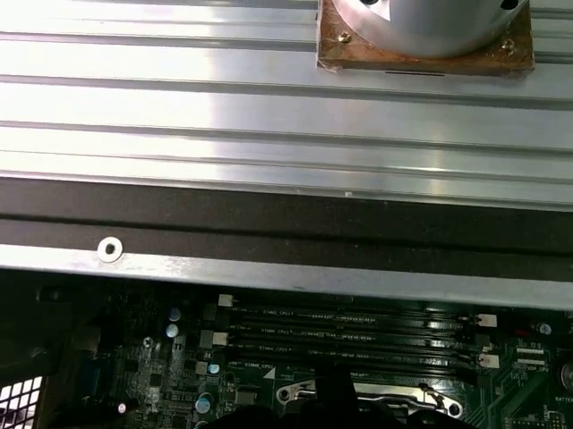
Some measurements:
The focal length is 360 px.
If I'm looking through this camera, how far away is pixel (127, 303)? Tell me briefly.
Looks like 0.212 metres.
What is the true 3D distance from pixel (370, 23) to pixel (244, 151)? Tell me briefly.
Just about 0.129 metres.
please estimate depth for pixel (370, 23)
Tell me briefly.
Looks like 0.252 metres.
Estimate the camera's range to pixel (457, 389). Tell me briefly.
0.195 metres from the camera.
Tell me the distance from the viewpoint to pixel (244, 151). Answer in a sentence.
I'd say 0.258 metres.
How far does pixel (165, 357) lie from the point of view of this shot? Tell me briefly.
Around 0.204 metres.
